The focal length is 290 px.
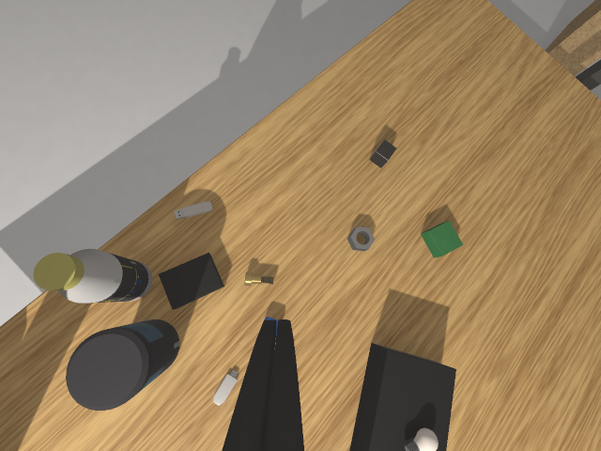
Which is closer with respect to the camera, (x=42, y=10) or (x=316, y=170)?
(x=316, y=170)

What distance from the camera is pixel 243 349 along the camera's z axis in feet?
1.263

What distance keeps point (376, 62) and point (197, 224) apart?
1.378ft

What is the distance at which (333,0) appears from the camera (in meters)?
1.619

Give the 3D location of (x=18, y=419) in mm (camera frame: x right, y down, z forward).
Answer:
(-319, 220, 333)

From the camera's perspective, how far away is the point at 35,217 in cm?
113.7

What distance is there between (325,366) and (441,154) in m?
0.390

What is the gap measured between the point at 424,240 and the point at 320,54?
1.398m

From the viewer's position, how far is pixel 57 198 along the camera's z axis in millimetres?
1165

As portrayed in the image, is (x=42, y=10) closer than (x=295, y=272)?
No

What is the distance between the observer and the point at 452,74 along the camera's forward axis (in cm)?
54.9

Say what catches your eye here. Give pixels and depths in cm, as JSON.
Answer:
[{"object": "bottle", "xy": [93, 276], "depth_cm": 26.2}, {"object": "bolt", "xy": [257, 279], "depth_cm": 39.4}, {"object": "box", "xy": [191, 281], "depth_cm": 37.4}, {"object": "plug", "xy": [225, 388], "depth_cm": 36.7}, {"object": "nut", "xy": [365, 234], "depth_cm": 43.8}, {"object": "can", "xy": [120, 363], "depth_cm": 25.6}]

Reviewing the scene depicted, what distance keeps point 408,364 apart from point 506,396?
0.635 ft

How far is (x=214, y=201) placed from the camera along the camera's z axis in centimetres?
42.5

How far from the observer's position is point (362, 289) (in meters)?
0.428

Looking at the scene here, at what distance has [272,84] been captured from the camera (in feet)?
4.714

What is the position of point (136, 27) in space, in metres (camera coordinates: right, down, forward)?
(-0.778, -0.938, 1.395)
